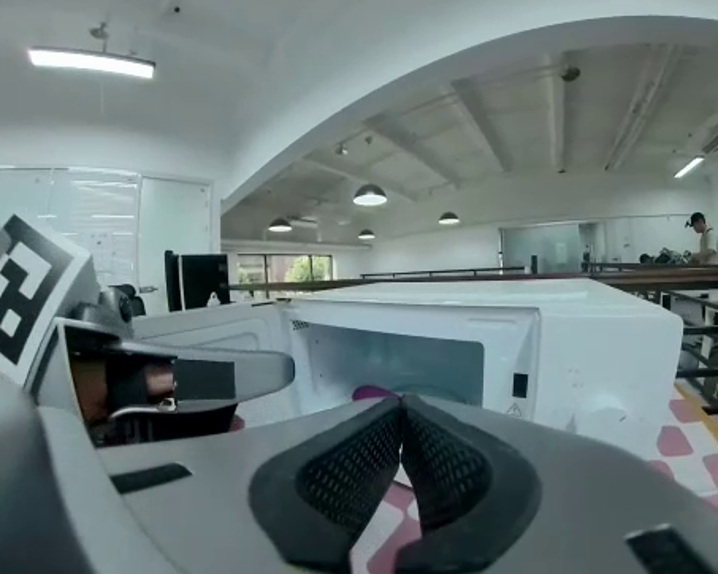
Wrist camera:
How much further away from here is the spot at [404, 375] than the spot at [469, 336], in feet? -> 1.1 feet
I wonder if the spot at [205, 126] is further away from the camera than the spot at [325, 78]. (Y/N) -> Y
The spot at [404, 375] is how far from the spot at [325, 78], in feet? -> 7.0 feet
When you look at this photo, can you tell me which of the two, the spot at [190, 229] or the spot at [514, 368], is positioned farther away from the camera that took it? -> The spot at [190, 229]
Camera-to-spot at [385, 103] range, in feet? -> 4.3 feet
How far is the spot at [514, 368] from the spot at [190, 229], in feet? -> 11.8 feet
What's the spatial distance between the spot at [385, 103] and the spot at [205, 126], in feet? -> 9.5 feet
